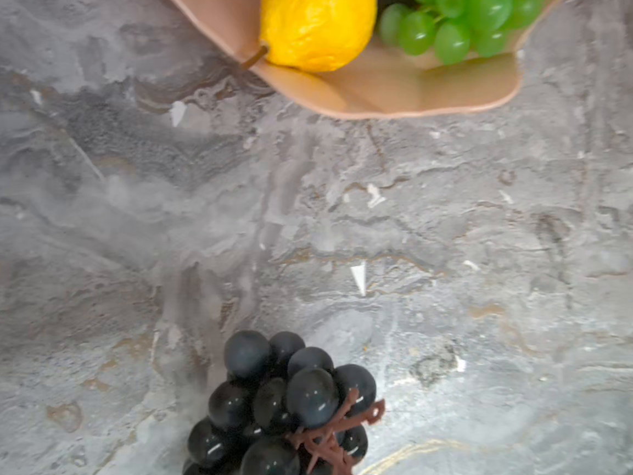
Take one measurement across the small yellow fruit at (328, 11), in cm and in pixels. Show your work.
Physical size ~ 5.2 cm
Edges: (261, 11), (376, 11)
Apparent size = 376 - 261 = 115 px
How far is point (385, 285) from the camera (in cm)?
23.8
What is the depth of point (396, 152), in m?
0.239
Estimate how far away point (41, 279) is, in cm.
18.1
